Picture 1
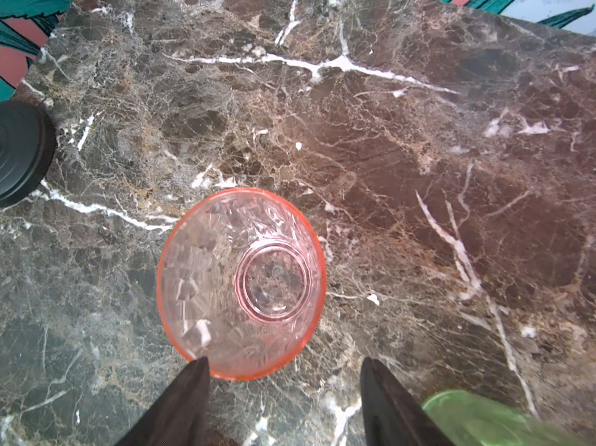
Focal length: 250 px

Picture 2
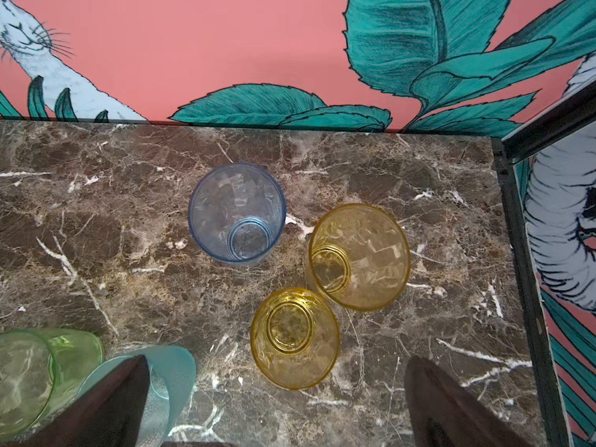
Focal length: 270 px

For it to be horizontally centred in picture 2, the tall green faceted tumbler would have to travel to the right.
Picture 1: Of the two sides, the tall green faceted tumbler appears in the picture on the right.
